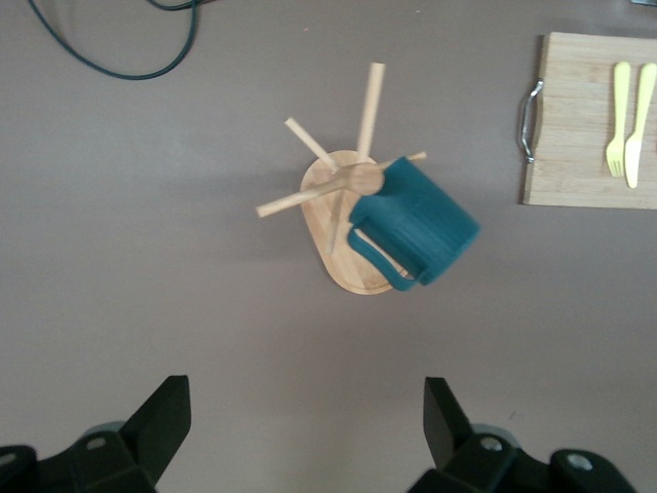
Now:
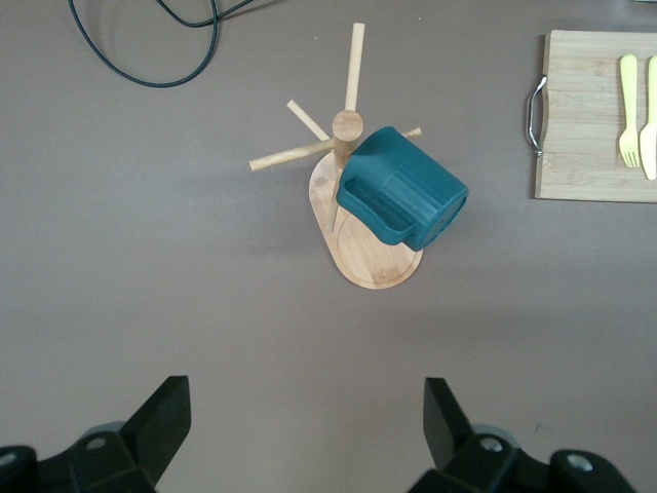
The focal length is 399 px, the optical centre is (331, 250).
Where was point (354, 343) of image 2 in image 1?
[344, 345]
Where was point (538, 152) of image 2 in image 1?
[529, 159]
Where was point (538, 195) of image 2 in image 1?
[527, 201]
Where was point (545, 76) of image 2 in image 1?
[541, 80]
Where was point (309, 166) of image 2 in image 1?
[300, 170]
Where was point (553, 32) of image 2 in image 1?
[553, 34]
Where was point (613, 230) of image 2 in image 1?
[593, 234]
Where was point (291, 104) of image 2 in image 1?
[289, 122]
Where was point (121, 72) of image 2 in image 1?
[87, 60]
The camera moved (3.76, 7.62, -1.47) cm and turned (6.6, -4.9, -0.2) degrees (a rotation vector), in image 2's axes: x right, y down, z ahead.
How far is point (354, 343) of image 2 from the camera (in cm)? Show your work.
Same point in image 1: (344, 345)
Lens distortion: small
Without the rotation = (344, 345) rotated by (-6.6, 4.9, 0.2) degrees = (379, 396)
Shift in y = 396 - 343 = 53 px
Pixels from centre = 396 - 250 = 146 px
Depth = (focal length * move down - pixels from centre * move ahead) / shift = (399 * 7.62 - 146 * (-1.47)) / 53 = (3040.38 - (-214.62)) / 53 = 3255 / 53 = 61.4 cm
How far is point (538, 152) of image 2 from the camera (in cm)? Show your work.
Same point in image 1: (529, 159)
Lens distortion: small
Without the rotation = (529, 159) rotated by (-6.6, 4.9, 0.2) degrees = (569, 204)
Shift in y = 204 - 152 = 52 px
Pixels from centre = 204 - 250 = -46 px
Depth = (focal length * move down - pixels from centre * move ahead) / shift = (399 * 7.62 - (-46) * (-1.47)) / 52 = (3040.38 - 67.62) / 52 = 2972.76 / 52 = 57.2 cm
